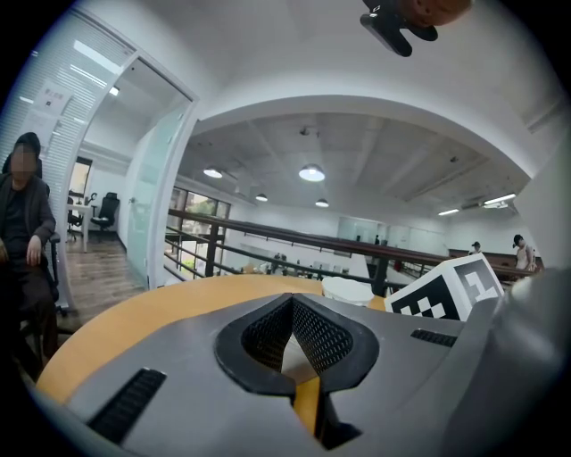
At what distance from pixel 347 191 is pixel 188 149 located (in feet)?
20.417

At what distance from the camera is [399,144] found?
245.1 cm

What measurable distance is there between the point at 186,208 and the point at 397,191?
8459mm

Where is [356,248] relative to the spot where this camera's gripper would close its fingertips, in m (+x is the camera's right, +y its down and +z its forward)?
(0.400, 0.068, 0.660)

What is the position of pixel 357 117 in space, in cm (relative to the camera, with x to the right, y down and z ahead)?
(138.6, -227.1, 212.7)

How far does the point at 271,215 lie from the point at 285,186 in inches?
60.39

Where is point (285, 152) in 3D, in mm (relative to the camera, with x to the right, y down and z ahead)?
(-99, -2329, 3802)

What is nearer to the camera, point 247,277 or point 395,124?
point 247,277

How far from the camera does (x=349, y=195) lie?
5.552 metres

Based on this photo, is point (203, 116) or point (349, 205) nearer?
point (203, 116)

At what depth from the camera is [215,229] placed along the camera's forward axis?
109.8 cm

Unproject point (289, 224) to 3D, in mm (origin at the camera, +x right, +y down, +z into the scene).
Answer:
(16, -195, 6322)

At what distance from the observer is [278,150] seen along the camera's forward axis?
372.9cm

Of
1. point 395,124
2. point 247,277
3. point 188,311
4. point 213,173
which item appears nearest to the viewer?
point 188,311

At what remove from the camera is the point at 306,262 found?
19.983 ft

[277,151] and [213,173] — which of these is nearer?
[213,173]

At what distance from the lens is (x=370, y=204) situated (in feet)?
17.661

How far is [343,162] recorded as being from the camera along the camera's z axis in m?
3.864

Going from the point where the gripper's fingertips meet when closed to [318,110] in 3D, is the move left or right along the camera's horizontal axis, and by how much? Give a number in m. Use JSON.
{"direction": "right", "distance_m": 0.262}

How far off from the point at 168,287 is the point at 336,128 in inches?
143.72

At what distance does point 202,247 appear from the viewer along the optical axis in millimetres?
5491

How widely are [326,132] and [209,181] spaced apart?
4230 millimetres

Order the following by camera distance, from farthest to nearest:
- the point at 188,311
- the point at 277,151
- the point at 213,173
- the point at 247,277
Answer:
the point at 277,151
the point at 213,173
the point at 247,277
the point at 188,311

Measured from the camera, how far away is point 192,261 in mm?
4939

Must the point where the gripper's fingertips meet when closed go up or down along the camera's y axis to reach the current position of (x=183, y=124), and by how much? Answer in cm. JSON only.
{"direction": "up", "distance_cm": 122.1}

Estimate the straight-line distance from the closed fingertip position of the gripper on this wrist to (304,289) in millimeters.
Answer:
498

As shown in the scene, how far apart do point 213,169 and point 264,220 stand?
3.713m
